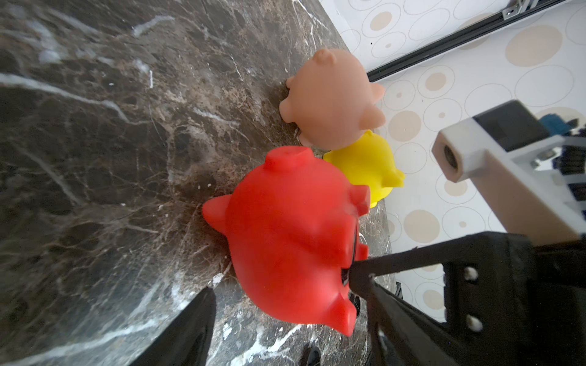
The peach-pink piggy bank at (x=332, y=98) sits 23.0 cm from the camera.
Depth-wise, along the approach, the yellow piggy bank at (x=365, y=162) lies in front of the fingers by 22.5 cm.
The horizontal and vertical correction to target the peach-pink piggy bank at (x=332, y=98) is 4.8 cm to the right and 6.4 cm up.
Relative to the gripper, the yellow piggy bank at (x=365, y=162) is on the right.
